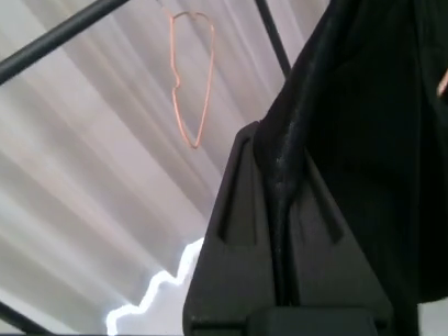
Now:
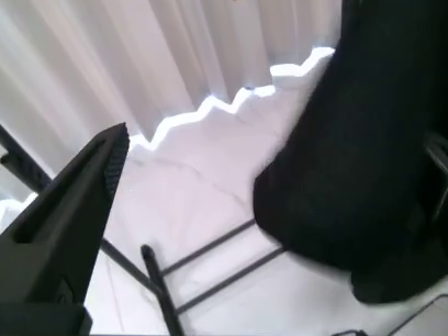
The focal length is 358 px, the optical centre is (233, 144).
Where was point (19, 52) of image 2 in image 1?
[20, 215]
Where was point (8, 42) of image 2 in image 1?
[9, 209]
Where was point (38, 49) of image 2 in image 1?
[38, 207]
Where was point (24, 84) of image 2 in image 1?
[31, 242]
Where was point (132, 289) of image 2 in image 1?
out of view
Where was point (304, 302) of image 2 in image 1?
out of view
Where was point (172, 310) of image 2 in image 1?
out of view
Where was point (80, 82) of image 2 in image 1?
[83, 224]
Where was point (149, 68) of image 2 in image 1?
[145, 190]
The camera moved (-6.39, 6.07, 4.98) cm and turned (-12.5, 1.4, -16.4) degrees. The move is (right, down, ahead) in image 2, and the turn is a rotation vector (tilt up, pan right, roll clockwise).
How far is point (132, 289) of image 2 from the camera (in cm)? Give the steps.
Same point in image 1: out of view, so can't triangulate
Estimated depth ~ 115.3 cm
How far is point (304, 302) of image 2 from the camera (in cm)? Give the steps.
Same point in image 1: out of view, so can't triangulate
Estimated depth ~ 105.4 cm
